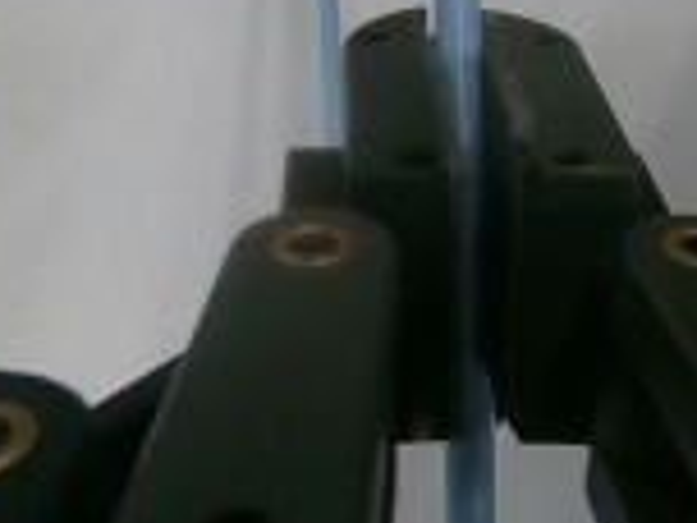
- Check whether the distance from the camera to point (602, 360) is below 6.3cm. (Y/N)
- N
- Point (300, 401) vs point (676, 185), which is nearer the lens?
- Point (300, 401)
- What's the depth of point (277, 286) in this frame?
- Approx. 7.5cm
- Quick check: how far is point (690, 263) from point (300, 401)?
- Approx. 3.3cm
- What's the camera's distance to point (690, 263)?
- Approx. 7.6cm
